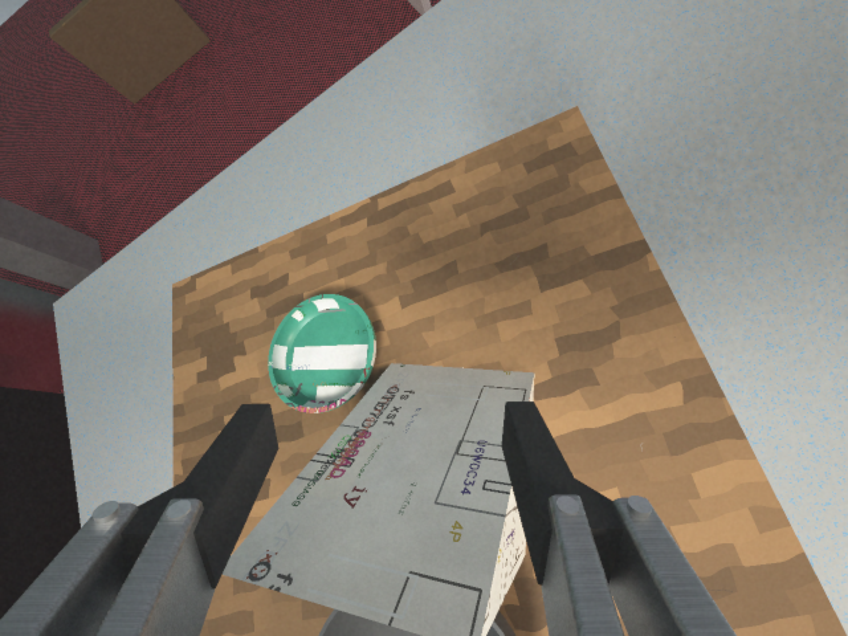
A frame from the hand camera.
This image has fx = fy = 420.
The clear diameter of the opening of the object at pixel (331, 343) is 0.085m.
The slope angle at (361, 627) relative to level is 56°.
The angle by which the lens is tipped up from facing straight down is 26°.
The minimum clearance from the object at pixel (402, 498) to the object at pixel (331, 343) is 0.010m.
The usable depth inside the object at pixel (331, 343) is 0.013m.
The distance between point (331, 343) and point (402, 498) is 0.169m.
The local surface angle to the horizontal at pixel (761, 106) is 0°.
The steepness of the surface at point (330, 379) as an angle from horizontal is 0°.
